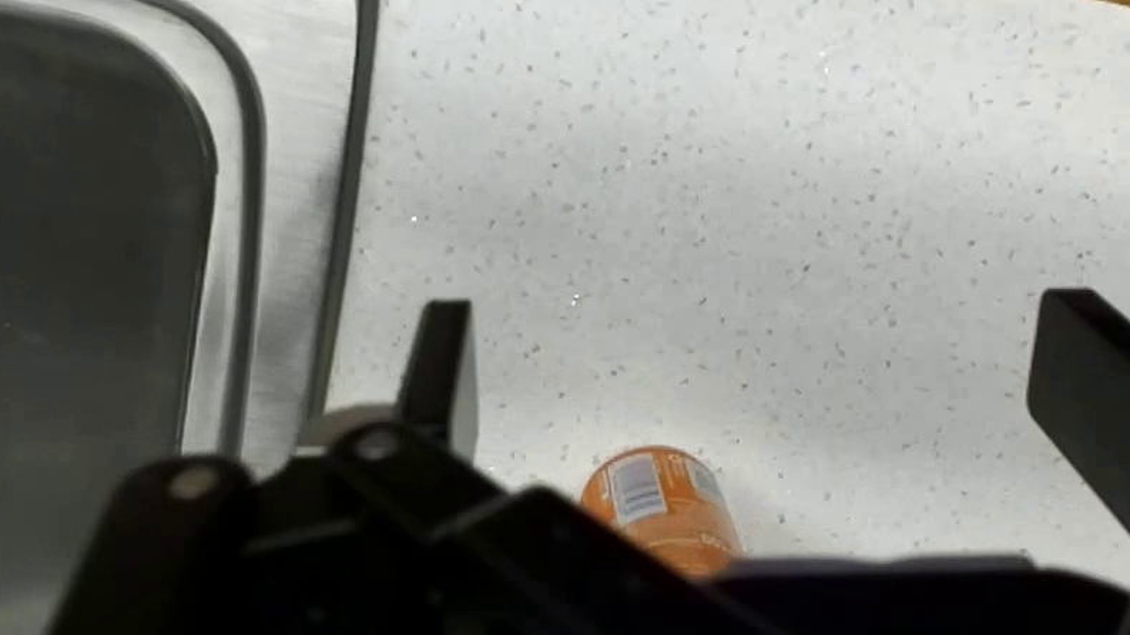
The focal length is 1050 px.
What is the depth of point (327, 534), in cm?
11.3
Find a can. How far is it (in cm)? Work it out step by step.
Pixel: (653, 496)
Endpoints: (605, 461), (742, 551)
Apparent span = sqrt((742 - 605)**2 + (551 - 461)**2) = 164 px
Physical span ~ 6.1 cm
Depth = focal length * physical span / apparent span = 1050 * 6.1 / 164 = 39.1 cm
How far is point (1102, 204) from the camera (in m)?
0.39
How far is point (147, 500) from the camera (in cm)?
10.5
